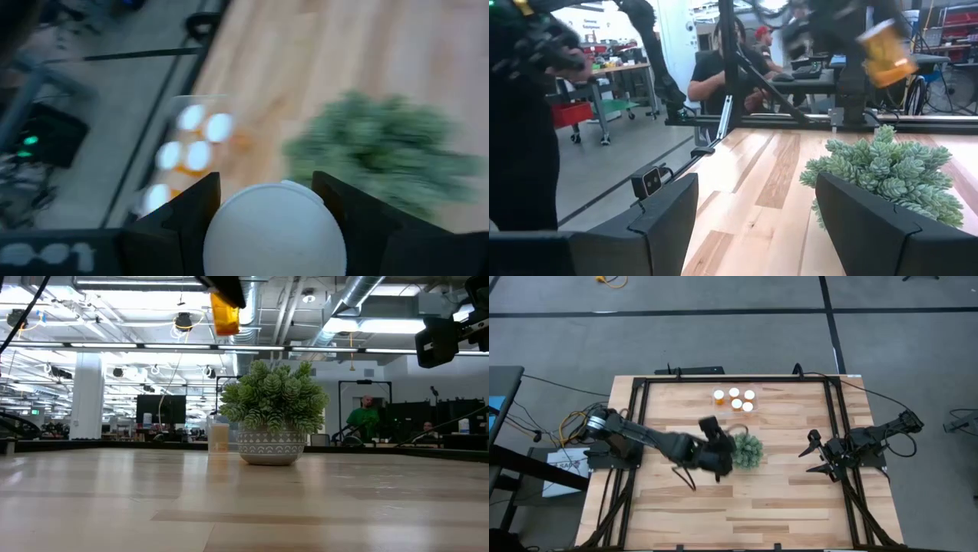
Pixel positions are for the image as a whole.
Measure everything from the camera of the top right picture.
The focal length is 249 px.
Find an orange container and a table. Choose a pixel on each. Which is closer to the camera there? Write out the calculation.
Orange container: at (885, 53), depth ≈ 28.0 cm
Table: at (752, 184), depth ≈ 48.2 cm
Compare the depths: 28.0 < 48.2
Closer to the camera: orange container
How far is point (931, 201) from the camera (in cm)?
22.2
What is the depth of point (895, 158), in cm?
24.5
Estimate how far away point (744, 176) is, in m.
0.517
